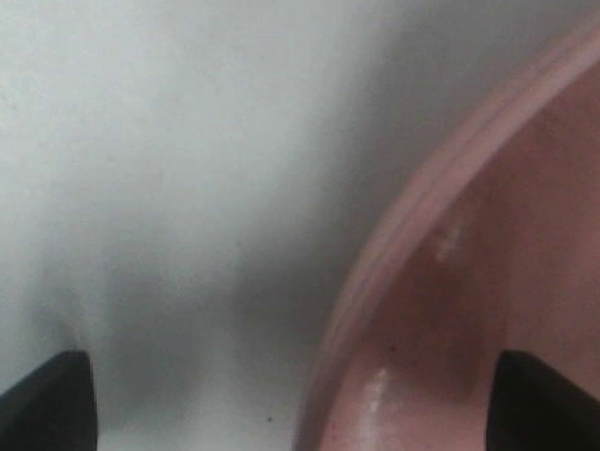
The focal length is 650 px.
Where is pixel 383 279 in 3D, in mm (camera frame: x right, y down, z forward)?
(15, 10, 120)

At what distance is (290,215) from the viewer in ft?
0.396

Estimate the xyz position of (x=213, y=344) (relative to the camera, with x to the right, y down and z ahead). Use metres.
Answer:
(-0.017, 0.023, 0.125)

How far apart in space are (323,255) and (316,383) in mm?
25

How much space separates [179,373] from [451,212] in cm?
6.0

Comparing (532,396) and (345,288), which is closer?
(532,396)

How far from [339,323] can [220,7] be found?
0.061m

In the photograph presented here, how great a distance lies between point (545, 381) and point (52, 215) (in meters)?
0.087

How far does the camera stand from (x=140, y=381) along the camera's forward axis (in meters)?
0.125

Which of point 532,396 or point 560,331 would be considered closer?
point 532,396

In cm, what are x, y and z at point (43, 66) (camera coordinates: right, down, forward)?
(-4.2, -2.6, 10.8)

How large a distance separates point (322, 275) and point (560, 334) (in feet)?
0.155

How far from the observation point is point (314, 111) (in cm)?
11.7

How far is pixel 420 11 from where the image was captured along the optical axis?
4.53 inches

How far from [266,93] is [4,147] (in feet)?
0.148

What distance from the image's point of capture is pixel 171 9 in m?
0.108

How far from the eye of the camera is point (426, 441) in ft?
0.429

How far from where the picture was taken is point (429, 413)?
129 millimetres

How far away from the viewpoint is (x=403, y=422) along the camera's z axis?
0.423 feet

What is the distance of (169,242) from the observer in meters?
0.118
